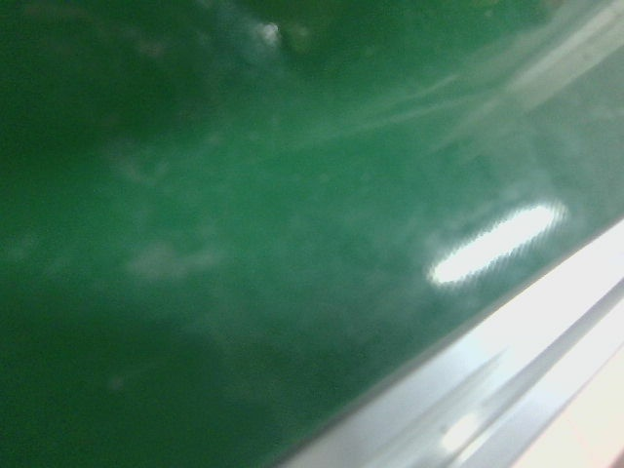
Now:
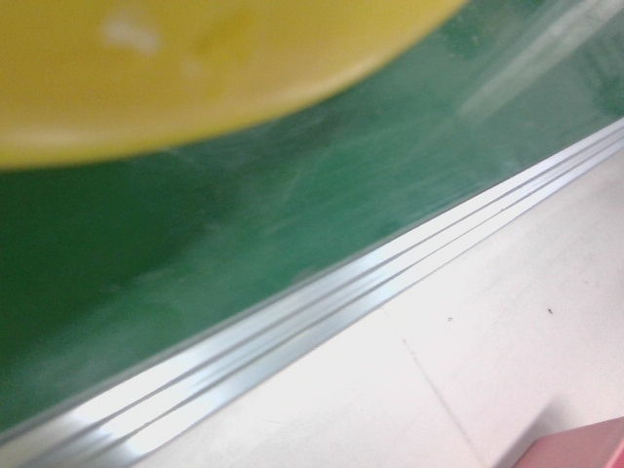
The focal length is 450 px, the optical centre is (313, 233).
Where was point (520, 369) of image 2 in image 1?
out of view
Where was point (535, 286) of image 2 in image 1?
out of view
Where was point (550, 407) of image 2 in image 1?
out of view
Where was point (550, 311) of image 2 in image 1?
out of view
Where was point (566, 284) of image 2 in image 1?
out of view
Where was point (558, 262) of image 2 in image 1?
out of view
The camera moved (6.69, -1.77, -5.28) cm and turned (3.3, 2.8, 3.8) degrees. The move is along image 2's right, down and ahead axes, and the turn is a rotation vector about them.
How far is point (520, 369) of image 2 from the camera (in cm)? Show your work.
Match in image 1: out of view, so can't triangulate
Estimated depth ≈ 47.1 cm
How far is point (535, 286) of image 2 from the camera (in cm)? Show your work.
Match in image 1: out of view, so can't triangulate
Estimated depth ≈ 54.7 cm
